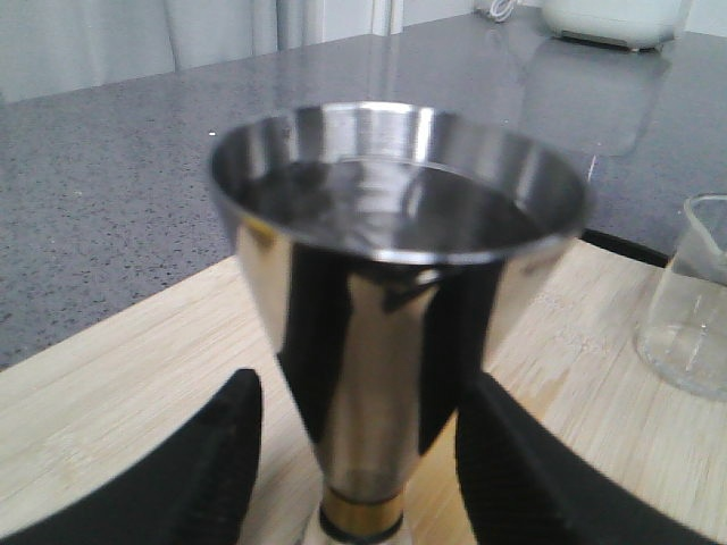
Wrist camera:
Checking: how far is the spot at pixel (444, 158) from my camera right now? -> 8.7 cm
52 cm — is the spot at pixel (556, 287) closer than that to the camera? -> yes
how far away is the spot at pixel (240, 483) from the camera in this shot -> 9.4 cm
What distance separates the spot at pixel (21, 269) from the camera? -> 26.7 cm
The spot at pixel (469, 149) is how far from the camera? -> 8.5 cm
